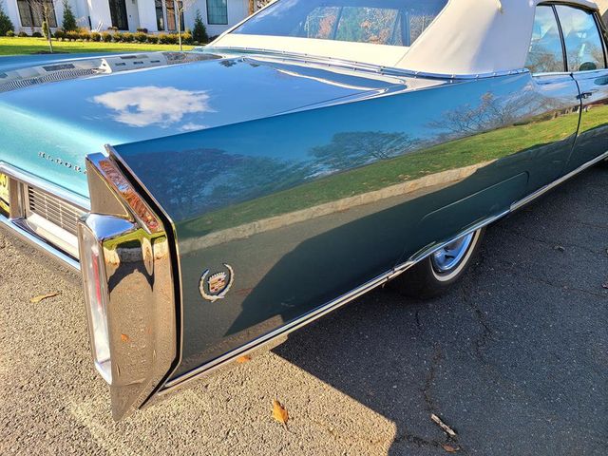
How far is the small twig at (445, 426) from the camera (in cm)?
145.0
